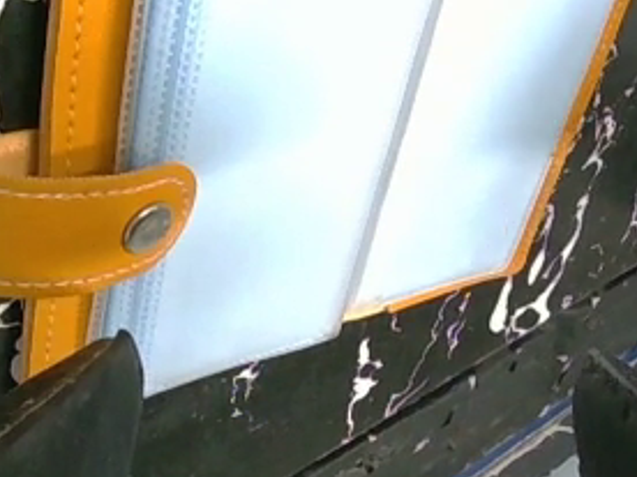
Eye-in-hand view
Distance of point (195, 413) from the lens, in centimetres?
22.1
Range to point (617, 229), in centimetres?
33.6
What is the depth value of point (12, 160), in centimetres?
14.1
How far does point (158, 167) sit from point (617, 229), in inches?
9.3
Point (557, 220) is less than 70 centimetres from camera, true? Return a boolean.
true
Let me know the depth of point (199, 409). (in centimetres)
22.2
